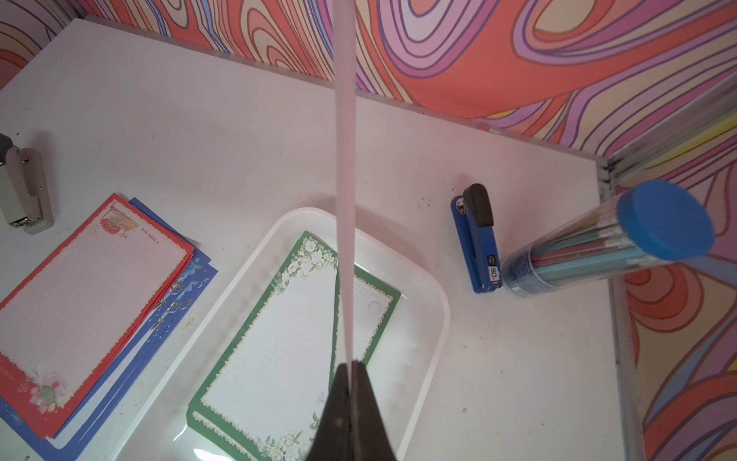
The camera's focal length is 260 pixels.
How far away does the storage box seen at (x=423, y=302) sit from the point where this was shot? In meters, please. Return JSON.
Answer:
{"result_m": 0.355}
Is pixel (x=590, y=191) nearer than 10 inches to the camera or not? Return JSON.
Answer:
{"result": false}
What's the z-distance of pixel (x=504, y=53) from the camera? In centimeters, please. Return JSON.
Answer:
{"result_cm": 44.2}
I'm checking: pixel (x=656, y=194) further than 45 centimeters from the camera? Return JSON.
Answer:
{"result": false}
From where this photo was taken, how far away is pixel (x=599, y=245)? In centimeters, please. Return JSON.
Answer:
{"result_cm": 25.9}
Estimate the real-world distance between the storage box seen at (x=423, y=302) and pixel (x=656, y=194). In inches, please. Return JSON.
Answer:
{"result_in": 9.9}
